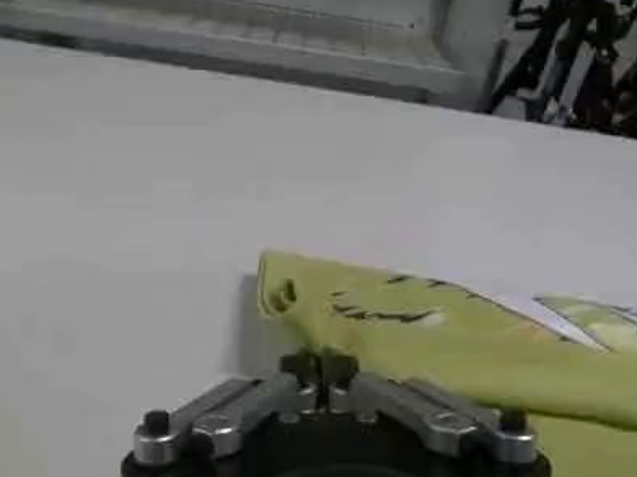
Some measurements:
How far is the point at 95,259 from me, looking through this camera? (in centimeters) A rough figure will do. Close to 27 cm.
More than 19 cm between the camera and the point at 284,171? yep
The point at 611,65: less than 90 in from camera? yep
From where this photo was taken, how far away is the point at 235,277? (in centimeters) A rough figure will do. Close to 28 cm.
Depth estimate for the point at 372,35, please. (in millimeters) The point at 372,35 sits about 1204 mm away.
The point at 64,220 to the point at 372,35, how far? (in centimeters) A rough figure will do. Around 104 cm.
